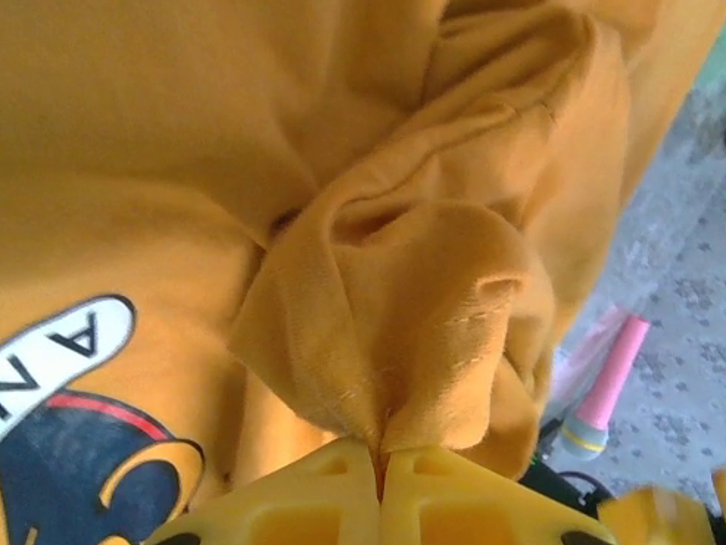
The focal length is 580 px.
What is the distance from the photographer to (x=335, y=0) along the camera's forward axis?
0.108m

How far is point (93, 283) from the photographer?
112 millimetres

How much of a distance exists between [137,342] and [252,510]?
0.072 metres

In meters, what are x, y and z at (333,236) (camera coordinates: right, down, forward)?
(-0.005, -0.007, 0.104)

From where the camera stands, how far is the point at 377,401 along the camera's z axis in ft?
0.295

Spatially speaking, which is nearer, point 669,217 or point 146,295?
point 146,295

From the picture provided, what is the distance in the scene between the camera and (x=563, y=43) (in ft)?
0.405

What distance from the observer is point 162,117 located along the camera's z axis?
0.098m

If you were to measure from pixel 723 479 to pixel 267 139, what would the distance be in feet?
0.459

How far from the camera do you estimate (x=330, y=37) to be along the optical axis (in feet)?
0.365

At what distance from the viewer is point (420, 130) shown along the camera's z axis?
0.114 metres

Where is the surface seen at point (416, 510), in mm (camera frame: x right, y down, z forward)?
(6, 28, 69)

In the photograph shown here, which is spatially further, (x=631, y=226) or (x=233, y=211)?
(x=631, y=226)

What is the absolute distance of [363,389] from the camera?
3.52 inches

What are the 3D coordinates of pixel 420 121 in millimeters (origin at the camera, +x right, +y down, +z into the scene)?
(12, -32, 121)

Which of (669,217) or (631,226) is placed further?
(669,217)

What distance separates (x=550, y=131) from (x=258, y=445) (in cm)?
10.2

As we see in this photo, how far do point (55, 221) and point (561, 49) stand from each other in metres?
0.107

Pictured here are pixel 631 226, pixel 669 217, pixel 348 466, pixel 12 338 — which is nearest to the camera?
pixel 348 466

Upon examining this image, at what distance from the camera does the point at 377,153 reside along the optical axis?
0.110 meters

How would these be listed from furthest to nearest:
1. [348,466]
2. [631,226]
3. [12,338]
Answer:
[631,226] → [12,338] → [348,466]

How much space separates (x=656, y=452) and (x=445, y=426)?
0.818 m

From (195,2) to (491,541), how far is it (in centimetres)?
9.1
